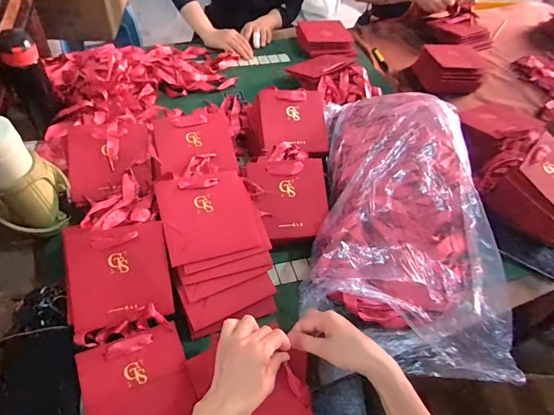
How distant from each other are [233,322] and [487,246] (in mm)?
417

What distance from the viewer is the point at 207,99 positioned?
0.881 meters

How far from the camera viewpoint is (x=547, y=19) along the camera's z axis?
1.303 metres

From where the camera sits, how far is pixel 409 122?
685 millimetres

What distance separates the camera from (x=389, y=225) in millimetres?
620

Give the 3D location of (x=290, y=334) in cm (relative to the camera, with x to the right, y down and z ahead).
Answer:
(1.7, 17.5, 50.6)

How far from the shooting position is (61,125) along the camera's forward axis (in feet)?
2.316

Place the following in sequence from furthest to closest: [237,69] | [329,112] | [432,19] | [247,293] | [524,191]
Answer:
[432,19], [237,69], [329,112], [524,191], [247,293]

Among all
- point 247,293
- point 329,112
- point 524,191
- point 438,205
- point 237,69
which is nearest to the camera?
point 247,293

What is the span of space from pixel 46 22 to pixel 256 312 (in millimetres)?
1069

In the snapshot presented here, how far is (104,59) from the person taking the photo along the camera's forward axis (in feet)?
2.575

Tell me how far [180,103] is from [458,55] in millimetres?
741

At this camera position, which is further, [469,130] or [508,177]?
[469,130]

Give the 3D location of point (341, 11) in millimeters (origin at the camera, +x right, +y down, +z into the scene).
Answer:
(365, -1129, 2143)

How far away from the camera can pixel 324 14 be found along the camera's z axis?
219.9cm

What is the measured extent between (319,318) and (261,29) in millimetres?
900

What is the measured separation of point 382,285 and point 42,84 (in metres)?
0.738

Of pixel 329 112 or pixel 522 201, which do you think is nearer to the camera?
pixel 522 201

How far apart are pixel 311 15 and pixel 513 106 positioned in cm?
158.6

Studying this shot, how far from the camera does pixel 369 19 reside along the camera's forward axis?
1384 mm

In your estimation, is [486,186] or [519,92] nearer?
[486,186]

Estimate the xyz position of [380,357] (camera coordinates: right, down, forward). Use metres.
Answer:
(0.125, 0.185, 0.462)

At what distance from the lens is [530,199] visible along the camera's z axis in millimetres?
694
